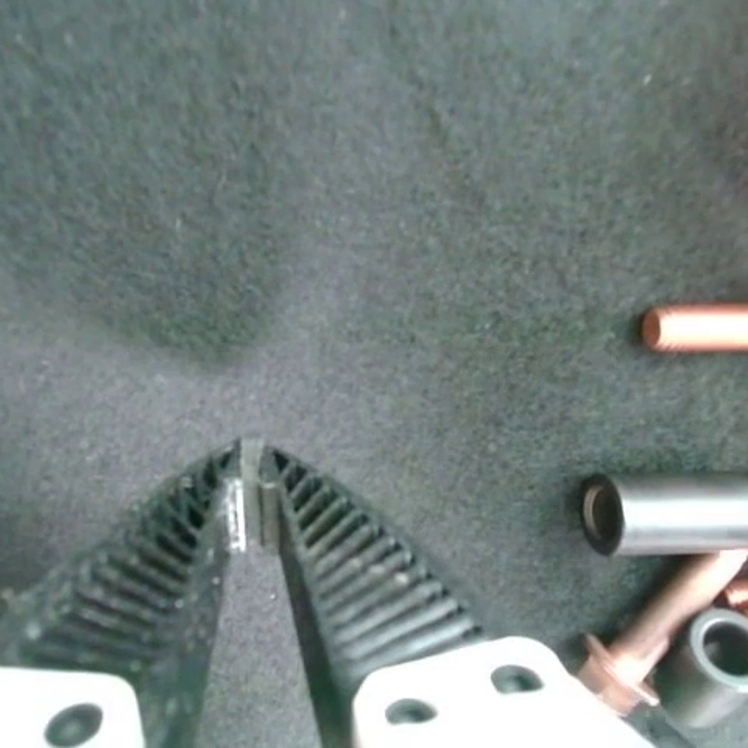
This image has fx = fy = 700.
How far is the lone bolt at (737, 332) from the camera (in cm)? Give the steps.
Actual size ≈ 1.0 cm
Edges: (737, 303), (737, 351)
Size in the image = 351 - 303 = 48 px
Distance from the camera = focal length × actual size / size in the image = 700 × 1.0 / 48 = 14.6 cm
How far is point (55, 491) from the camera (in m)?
0.156
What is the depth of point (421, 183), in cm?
14.4
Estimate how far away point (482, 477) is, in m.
0.165
